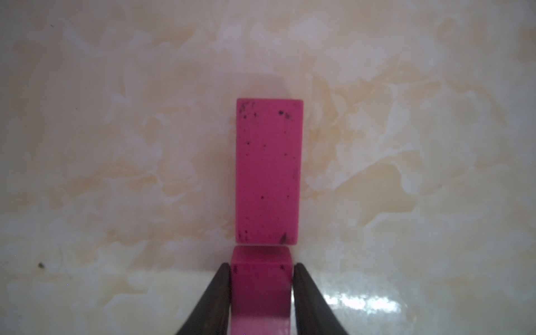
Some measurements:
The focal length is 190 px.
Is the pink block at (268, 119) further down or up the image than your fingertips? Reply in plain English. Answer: In the image, the pink block at (268, 119) appears further up.
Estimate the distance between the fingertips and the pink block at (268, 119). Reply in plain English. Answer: The pink block at (268, 119) sits 7 cm from the gripper's fingertips.
